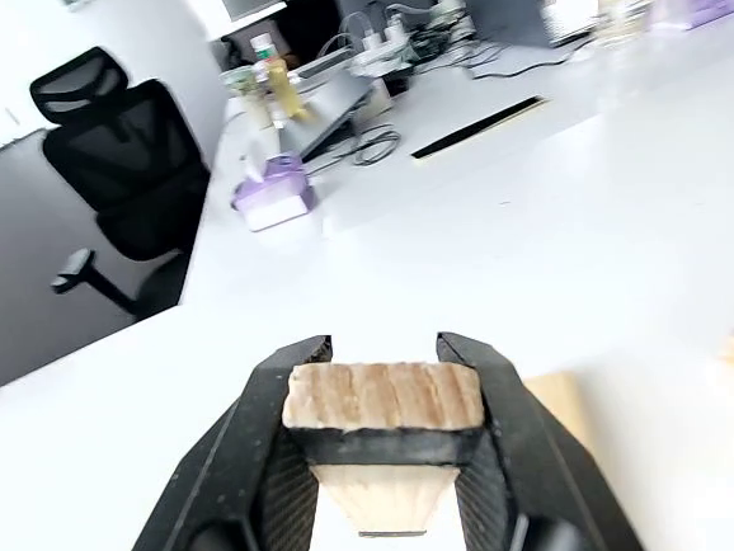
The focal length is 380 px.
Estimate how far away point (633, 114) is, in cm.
45.9
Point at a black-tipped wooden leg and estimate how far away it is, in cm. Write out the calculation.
Pixel: (385, 410)
Edges: (305, 448), (473, 448)
Apparent size = 473 - 305 = 168 px
True size ≈ 2.9 cm
Depth = focal length × true size / apparent size = 380 × 2.9 / 168 = 6.6 cm
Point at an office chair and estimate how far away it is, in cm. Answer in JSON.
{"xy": [146, 156], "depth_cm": 140.5}
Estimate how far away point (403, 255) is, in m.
0.41
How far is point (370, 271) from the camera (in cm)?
41.2
